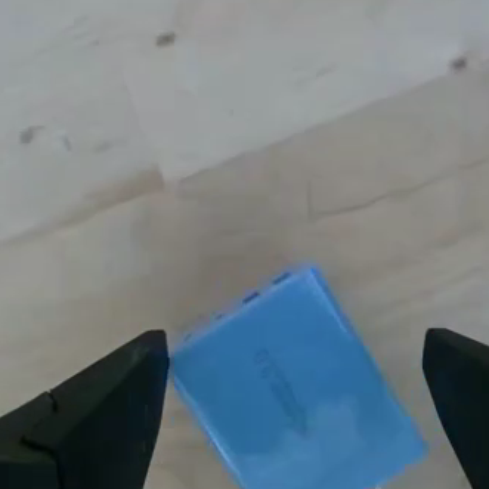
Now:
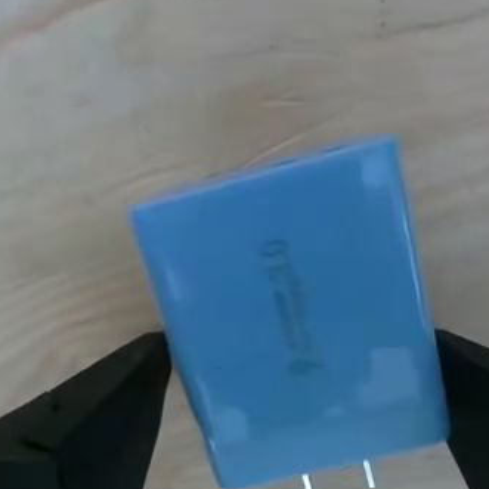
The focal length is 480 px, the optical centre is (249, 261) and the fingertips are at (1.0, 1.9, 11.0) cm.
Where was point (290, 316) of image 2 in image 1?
[285, 398]
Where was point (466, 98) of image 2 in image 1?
[378, 254]
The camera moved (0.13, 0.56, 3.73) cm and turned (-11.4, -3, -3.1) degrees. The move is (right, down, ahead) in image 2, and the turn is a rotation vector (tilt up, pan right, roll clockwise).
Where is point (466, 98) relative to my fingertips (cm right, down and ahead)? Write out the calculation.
Match in image 1: (378, 254)
Lens distortion: small
Corrected for the turn = (378, 254) rotated by (11.4, 3, 3.1) degrees = (411, 164)
Parallax in y = 164 − 98 = 66 px
Pixels from centre = 164 − 261 = -97 px
Depth = (focal length × move down − pixels from centre × move ahead) ÷ parallax = (480 × 0.56 − (-97) × 3.73) ÷ 66 = (268.8 − (-361.81)) ÷ 66 = 630.61 ÷ 66 = 9.6 cm
Right of the camera = (x − centre x) × depth ÷ focal length = (466 − 249) × 9.6 ÷ 480 = 4.3 cm
Down from the camera = (y − centre y) × depth ÷ focal length = (98 − 261) × 9.6 ÷ 480 = -3.3 cm
From the fingertips = (right, down, depth) − fingertips = (4.3, -3.3, 9.6) − (1.0, 1.9, 11.0) = (3.3, -5.2, -1.4) cm
Between the fingers? no
